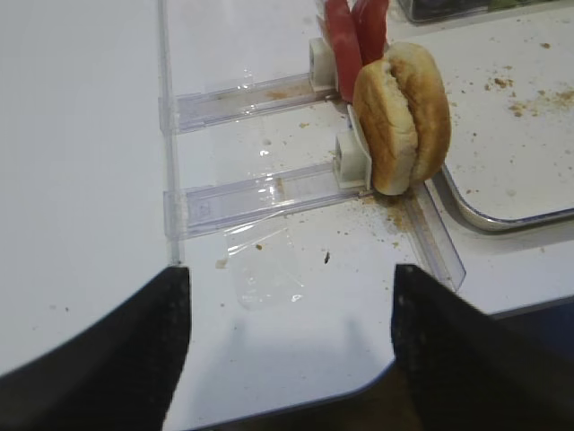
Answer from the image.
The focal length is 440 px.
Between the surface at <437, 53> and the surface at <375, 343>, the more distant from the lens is the surface at <437, 53>.
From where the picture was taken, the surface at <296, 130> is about 14.3 inches away.
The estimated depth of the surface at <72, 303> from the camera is 11.7 inches.
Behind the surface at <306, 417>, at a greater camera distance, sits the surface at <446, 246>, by 1.7 inches.
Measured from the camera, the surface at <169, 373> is 4.0 inches away.
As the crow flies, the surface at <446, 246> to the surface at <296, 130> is 5.8 inches.
